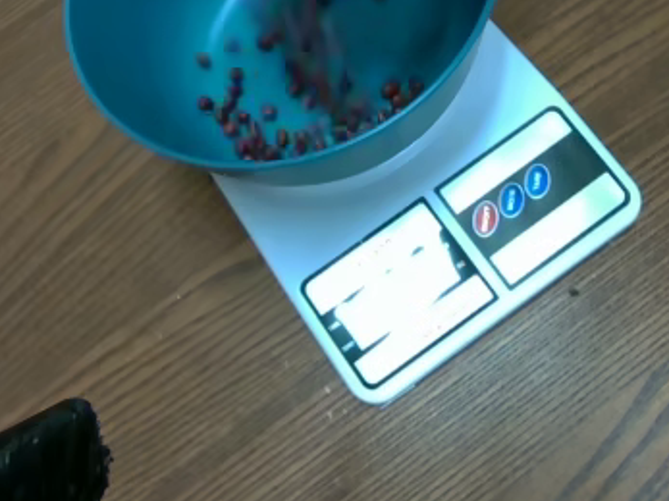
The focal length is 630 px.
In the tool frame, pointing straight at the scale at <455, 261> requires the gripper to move down.
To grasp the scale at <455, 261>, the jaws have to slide right.
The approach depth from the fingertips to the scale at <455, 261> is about 0.165 metres.
